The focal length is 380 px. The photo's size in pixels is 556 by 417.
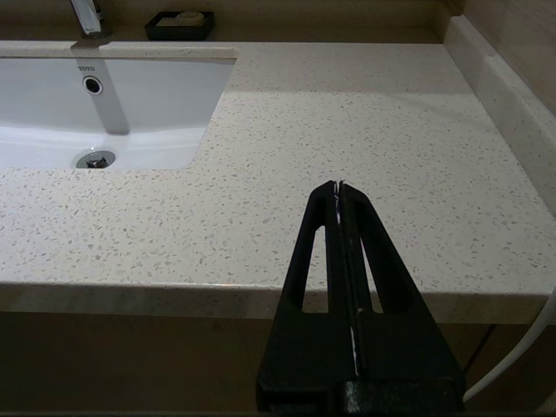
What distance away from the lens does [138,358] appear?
0.34 meters

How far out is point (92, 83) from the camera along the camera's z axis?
23.55 inches

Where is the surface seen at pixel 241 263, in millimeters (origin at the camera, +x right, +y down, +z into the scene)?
(-23, 36, 250)

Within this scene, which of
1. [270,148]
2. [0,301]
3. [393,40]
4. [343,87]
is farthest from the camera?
[393,40]

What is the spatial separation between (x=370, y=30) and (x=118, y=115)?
412mm

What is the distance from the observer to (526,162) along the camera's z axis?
29.0 centimetres

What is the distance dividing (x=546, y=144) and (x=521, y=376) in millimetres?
198

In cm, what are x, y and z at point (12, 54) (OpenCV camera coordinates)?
(-39.1, -22.8, 58.9)

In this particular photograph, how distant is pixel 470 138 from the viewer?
1.090ft

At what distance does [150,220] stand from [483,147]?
11.21 inches

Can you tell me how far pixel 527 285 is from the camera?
0.717 ft

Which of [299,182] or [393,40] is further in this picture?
[393,40]

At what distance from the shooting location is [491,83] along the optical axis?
1.164 feet

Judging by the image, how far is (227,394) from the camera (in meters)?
0.37

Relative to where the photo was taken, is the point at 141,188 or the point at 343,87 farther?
the point at 343,87

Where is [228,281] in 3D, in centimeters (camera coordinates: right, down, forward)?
(-3.0, 4.6, 24.1)

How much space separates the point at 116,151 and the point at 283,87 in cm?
29.8

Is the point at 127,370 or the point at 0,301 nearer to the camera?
the point at 0,301

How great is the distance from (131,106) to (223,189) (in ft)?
1.23

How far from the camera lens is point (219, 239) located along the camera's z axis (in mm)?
267

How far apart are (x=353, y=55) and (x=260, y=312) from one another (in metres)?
0.38

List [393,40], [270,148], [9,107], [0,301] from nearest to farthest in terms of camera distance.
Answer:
[0,301], [270,148], [393,40], [9,107]

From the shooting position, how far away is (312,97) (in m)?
0.42
